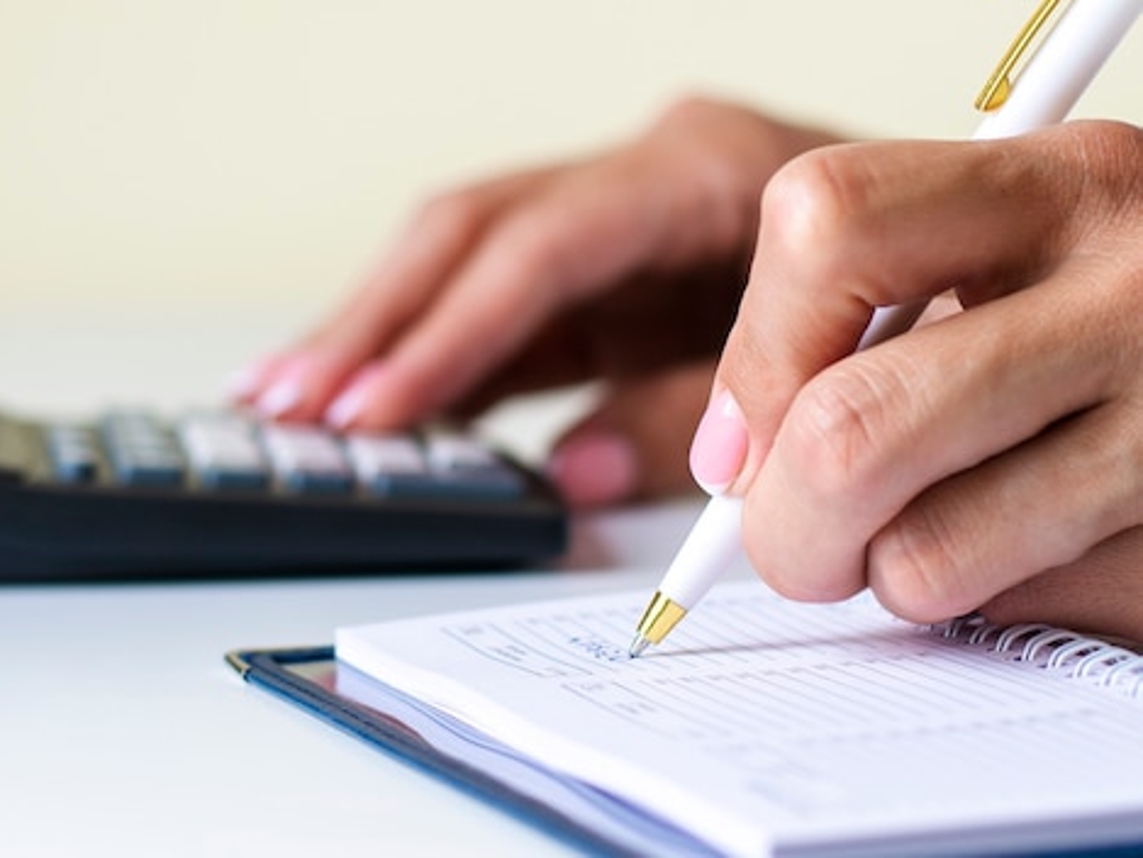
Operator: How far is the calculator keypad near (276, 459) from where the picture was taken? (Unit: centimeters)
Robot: Around 60.1 cm.
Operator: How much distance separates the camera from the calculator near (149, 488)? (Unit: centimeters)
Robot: Around 57.4 cm.
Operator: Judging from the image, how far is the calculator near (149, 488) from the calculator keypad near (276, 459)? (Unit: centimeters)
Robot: Around 3.4 cm.
